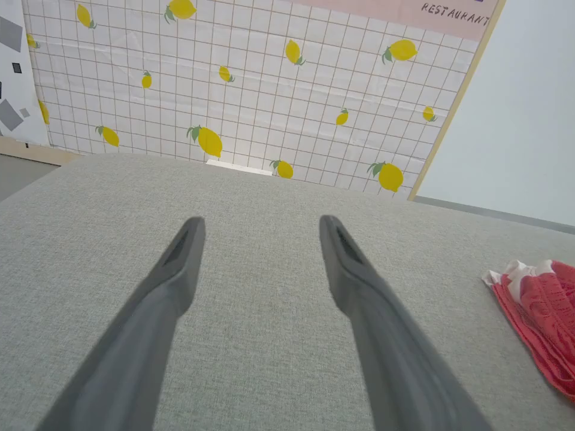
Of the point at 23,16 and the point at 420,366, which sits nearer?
the point at 420,366

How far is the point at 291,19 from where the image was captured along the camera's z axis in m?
0.731

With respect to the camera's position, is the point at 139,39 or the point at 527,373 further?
the point at 139,39

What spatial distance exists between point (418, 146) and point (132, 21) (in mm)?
885

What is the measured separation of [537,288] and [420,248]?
10.4 centimetres

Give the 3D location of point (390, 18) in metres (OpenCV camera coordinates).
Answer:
(0.255, -0.493, 0.737)

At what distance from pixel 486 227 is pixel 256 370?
1.306 ft

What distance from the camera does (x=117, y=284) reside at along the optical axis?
220mm

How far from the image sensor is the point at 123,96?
82.5 centimetres

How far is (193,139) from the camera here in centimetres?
90.2

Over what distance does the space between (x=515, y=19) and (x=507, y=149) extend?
40.3 cm

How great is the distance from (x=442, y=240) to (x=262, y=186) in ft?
0.758

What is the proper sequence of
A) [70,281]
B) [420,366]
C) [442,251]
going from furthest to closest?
1. [442,251]
2. [70,281]
3. [420,366]

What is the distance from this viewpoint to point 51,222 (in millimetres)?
266

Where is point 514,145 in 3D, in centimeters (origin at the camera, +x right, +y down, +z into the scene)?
(76.1, -23.7, 105.9)

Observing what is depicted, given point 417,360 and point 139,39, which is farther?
point 139,39

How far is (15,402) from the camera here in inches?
5.66

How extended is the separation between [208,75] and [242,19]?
0.172 metres

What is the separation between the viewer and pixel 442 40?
765 millimetres

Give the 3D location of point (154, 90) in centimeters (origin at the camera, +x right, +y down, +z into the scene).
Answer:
(-39.7, -37.7, 81.6)

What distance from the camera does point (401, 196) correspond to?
0.985 m

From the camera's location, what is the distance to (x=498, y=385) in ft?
0.736

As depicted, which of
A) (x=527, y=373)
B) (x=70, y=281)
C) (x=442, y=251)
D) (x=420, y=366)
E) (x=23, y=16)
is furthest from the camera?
(x=23, y=16)
